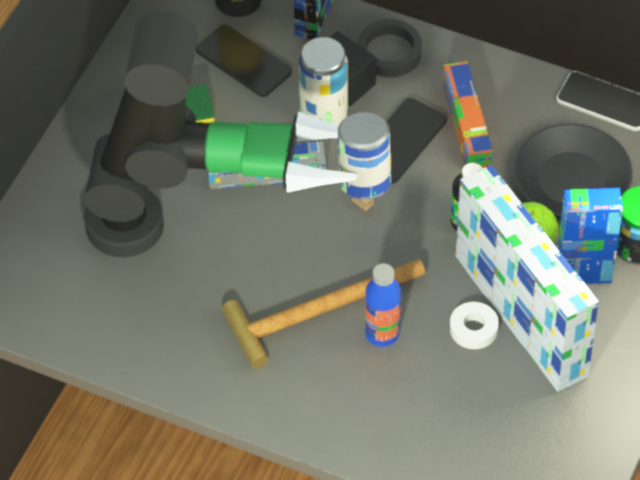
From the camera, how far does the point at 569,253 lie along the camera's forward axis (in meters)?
3.91

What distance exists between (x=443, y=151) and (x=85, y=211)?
0.56 m

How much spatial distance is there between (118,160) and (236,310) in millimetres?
282

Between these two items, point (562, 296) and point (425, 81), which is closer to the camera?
point (562, 296)

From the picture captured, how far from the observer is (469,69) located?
4161 millimetres

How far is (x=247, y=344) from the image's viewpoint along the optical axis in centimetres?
388.6

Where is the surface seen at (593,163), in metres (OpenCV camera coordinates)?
(0.419, -0.117, 4.103)

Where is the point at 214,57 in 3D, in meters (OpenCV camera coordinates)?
(-0.166, -0.288, 4.228)

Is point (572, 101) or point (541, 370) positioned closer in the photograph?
point (541, 370)

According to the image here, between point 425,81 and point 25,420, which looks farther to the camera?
point 25,420

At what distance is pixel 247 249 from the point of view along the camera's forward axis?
4.02 meters

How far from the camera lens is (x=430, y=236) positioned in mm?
4029

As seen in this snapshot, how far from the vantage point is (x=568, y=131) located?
162.22 inches

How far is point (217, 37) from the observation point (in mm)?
4252

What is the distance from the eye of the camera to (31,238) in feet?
13.23

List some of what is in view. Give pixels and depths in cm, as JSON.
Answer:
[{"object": "phone", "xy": [244, 60], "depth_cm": 422.3}, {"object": "box", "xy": [467, 114], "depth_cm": 410.8}]

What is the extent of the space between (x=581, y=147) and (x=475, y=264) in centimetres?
30.3

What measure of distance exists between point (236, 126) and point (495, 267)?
42.6 cm
